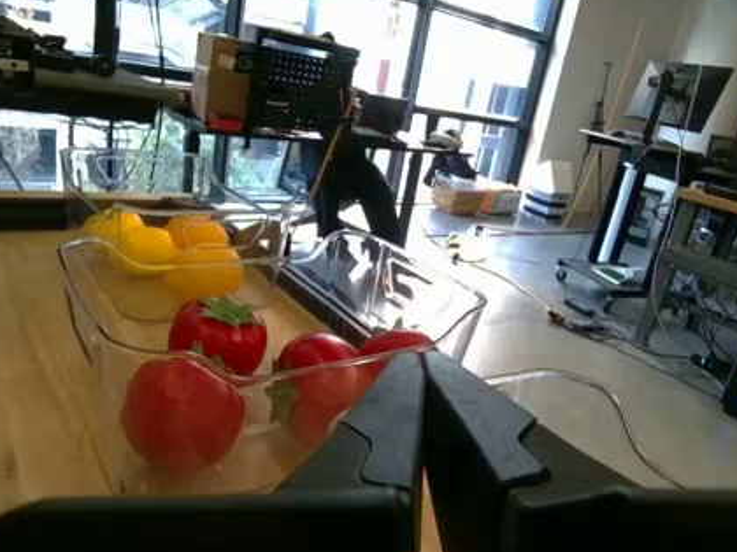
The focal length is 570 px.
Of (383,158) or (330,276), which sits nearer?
(330,276)

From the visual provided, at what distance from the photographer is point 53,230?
2.252ft

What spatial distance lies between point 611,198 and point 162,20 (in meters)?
3.352

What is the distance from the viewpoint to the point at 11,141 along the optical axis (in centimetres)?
307.1

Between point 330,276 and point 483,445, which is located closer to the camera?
point 483,445

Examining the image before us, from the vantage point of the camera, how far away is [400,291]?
0.504 m

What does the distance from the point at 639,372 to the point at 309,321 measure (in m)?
2.679

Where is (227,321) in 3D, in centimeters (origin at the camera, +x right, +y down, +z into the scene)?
(-9.7, 3.2, 39.6)

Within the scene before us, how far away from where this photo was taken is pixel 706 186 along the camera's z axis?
9.670 ft

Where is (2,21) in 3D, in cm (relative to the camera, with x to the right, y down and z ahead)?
(-34.3, -23.9, 53.5)

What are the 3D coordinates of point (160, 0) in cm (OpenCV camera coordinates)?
(-127.7, -169.2, 350.2)

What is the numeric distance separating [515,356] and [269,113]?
1606 millimetres

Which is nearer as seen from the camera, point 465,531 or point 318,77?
point 465,531

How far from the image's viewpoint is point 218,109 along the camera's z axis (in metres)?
2.450

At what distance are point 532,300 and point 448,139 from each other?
114.1cm

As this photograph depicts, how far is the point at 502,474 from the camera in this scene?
0.202 ft

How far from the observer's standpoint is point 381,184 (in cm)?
305.6

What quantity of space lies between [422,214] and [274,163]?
1862 mm

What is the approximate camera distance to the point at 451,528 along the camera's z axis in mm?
81

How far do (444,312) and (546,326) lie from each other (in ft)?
9.522

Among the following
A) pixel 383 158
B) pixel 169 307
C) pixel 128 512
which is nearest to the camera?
pixel 128 512

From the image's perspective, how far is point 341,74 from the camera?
2.627 m

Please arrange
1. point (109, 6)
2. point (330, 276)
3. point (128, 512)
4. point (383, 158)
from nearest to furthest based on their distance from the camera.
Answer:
1. point (128, 512)
2. point (330, 276)
3. point (109, 6)
4. point (383, 158)
